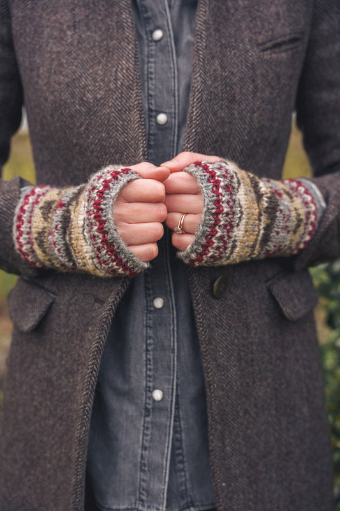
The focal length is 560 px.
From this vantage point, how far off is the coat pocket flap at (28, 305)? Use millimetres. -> about 626 mm
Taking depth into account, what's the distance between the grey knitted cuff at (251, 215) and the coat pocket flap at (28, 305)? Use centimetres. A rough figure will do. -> about 27 cm
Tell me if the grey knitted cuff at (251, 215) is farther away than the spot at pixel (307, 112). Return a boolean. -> false
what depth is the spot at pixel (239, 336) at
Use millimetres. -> about 598 mm
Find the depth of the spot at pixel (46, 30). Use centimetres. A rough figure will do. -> about 58 cm
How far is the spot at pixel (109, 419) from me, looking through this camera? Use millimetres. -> about 609 mm
